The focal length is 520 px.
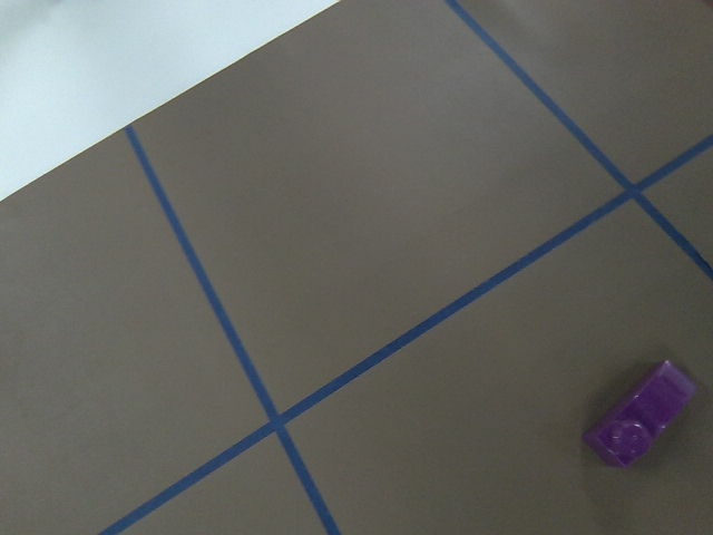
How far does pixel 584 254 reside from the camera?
0.489m

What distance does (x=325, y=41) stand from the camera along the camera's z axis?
2.024 feet

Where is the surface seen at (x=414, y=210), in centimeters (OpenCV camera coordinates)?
(5.9, -6.2, 52.8)

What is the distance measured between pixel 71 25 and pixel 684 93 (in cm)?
74.8

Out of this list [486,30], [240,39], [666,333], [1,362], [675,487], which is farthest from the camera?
[240,39]

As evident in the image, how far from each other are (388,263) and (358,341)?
8.3cm

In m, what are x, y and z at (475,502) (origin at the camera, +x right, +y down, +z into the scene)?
(0.099, 0.194, 0.433)

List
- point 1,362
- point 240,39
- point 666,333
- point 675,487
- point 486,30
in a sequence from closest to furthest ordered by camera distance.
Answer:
point 675,487
point 666,333
point 1,362
point 486,30
point 240,39

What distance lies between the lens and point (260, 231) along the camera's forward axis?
1.788 ft

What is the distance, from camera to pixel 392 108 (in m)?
0.572

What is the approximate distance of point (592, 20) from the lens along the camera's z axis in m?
0.574

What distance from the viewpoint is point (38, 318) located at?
1.797 feet

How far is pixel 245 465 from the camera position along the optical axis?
46.9cm

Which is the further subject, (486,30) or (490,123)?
(486,30)

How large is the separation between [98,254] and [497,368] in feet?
1.416

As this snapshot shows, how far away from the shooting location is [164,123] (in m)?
0.611

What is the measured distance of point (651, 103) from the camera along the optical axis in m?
0.531

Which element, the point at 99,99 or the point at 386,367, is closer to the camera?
the point at 386,367

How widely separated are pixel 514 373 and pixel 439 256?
129 mm

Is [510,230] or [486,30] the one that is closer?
[510,230]

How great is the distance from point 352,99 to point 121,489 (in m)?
0.460

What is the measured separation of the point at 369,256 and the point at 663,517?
0.331 metres

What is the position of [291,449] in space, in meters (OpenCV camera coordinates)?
(-0.059, 0.162, 0.468)
